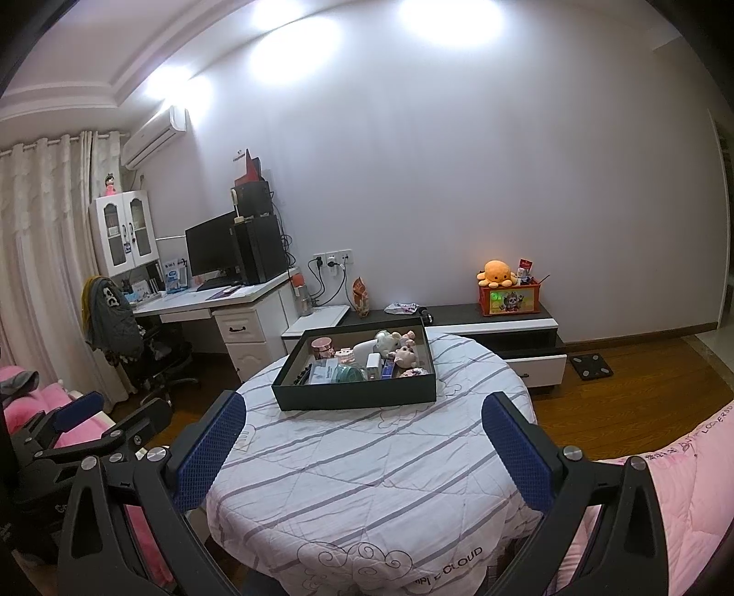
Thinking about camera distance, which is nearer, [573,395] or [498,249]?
[573,395]

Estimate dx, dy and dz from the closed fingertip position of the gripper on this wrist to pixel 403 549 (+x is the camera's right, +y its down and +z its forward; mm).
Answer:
(42, 206, 86)

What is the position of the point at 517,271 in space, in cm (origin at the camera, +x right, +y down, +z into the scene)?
(88.0, -24.1, 141.6)

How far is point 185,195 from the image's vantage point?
1.811 metres

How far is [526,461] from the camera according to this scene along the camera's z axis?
72 millimetres

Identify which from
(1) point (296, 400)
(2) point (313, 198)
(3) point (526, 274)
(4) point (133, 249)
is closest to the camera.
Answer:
(1) point (296, 400)

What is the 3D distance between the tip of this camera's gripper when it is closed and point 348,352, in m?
0.462

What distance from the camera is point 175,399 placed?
178.1 centimetres

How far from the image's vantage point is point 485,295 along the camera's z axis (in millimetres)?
1361

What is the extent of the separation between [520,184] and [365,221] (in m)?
0.937

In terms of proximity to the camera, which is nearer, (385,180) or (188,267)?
(385,180)

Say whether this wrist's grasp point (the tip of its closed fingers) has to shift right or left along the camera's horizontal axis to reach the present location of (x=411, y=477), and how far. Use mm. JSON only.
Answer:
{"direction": "right", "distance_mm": 60}

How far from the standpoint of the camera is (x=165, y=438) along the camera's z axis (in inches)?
53.38

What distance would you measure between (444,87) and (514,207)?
807mm

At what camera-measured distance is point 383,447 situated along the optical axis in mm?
366

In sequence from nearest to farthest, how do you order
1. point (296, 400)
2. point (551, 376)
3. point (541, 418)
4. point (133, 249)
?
point (296, 400) < point (541, 418) < point (551, 376) < point (133, 249)

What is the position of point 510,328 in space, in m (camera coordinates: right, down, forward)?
(0.715, 0.068, 1.222)

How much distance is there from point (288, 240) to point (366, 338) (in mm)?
1295

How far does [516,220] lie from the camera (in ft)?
4.472

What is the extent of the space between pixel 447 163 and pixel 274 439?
5.000ft

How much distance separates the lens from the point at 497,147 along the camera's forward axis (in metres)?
1.235

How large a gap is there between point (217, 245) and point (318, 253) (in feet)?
2.316

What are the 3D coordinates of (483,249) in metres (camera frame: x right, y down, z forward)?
(0.696, -0.371, 1.477)

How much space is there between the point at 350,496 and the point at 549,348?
1.294m

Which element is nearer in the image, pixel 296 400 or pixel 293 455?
pixel 293 455

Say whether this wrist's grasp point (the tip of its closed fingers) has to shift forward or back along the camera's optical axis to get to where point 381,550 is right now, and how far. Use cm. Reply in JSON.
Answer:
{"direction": "forward", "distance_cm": 8.9}

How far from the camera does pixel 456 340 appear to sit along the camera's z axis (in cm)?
60.8
